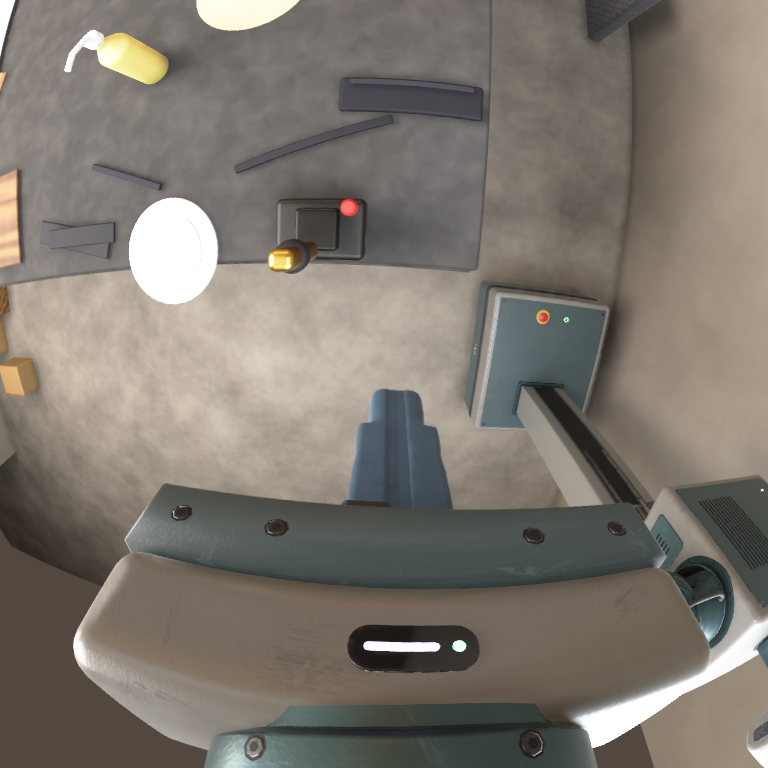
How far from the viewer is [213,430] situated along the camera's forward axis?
1.688 metres

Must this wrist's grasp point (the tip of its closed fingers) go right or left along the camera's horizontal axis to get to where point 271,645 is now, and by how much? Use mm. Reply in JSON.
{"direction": "left", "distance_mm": 21}

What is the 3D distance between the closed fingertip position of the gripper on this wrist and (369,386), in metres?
1.420

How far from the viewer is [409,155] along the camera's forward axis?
50.9 cm

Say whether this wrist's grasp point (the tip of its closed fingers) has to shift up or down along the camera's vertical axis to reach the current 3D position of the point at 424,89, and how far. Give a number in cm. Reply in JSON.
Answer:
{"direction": "up", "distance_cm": 45.3}

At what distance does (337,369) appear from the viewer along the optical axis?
1.552 meters

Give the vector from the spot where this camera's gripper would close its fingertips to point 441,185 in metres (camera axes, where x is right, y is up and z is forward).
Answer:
(0.083, 0.316, 0.364)

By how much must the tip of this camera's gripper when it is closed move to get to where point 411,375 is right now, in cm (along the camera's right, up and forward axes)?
(10.8, 4.6, 139.5)

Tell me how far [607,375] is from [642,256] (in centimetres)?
53.1

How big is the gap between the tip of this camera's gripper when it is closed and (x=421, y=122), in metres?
0.524

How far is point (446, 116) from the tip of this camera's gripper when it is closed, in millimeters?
526

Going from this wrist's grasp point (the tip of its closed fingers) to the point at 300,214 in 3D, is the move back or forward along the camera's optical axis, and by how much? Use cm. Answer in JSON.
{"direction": "forward", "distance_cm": 30.1}

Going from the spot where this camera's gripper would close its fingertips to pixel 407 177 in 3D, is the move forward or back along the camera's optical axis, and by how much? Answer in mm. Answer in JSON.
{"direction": "forward", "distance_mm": 360}

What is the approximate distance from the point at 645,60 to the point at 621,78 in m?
0.147

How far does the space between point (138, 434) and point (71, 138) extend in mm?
1613

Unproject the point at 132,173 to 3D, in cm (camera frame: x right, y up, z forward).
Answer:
(-44.8, 37.5, 50.4)

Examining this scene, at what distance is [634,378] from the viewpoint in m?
1.252

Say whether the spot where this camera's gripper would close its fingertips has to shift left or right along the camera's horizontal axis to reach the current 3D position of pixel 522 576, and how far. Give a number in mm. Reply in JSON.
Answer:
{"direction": "right", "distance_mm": 20}

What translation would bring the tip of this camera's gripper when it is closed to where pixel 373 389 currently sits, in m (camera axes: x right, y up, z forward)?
(-0.048, -0.012, 1.424)

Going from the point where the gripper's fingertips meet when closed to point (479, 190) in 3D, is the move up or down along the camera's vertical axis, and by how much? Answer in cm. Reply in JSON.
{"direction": "up", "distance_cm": 31.2}
